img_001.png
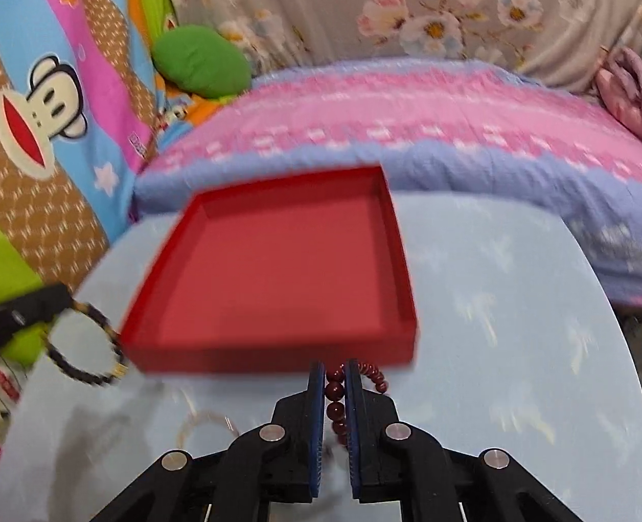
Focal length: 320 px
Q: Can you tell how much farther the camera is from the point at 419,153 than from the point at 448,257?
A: The point at 419,153 is 11.0 cm farther back.
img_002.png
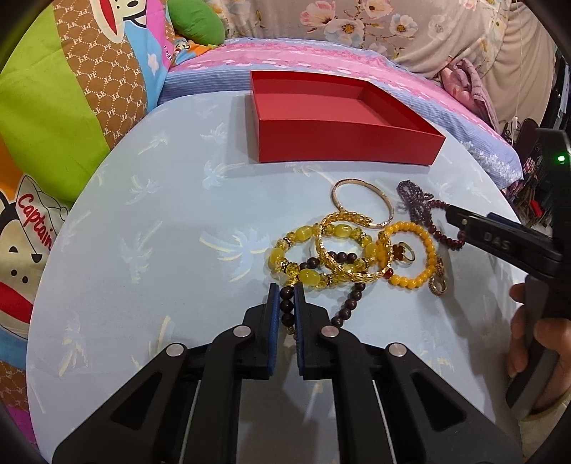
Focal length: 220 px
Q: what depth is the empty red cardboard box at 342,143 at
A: Close to 20.6 cm.
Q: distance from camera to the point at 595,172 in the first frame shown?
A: I'd estimate 34.5 cm.
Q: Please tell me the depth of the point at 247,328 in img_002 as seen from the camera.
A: The camera is 7.3 cm from the point at 247,328 in img_002.
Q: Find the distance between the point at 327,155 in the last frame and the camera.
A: Roughly 21.8 cm.
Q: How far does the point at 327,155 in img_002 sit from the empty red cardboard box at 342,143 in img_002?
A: About 2.2 cm apart.
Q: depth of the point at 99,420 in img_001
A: Somewhere near 21.8 cm.
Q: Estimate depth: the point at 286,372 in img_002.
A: 10.9 cm, roughly.
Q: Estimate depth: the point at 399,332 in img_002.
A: The depth is 12.5 cm.
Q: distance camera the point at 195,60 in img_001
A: I'd say 74.4 cm.
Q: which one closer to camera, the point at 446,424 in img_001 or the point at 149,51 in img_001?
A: That's the point at 446,424 in img_001.
